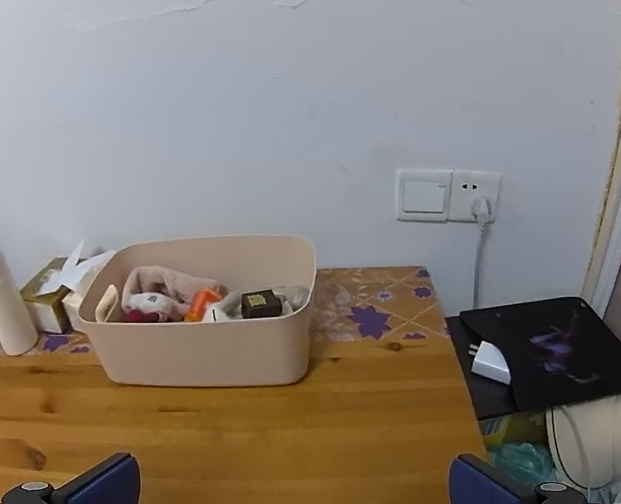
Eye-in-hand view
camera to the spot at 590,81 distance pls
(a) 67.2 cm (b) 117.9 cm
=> (a) 67.2 cm
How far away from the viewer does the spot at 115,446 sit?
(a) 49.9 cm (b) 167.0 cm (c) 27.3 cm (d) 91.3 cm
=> (a) 49.9 cm
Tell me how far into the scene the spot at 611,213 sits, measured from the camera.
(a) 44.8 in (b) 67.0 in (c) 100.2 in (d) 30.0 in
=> (d) 30.0 in
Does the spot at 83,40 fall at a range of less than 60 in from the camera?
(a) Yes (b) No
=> (a) Yes
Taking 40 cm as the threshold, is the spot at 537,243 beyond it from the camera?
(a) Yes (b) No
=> (a) Yes
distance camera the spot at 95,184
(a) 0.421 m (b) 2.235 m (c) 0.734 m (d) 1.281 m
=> (c) 0.734 m
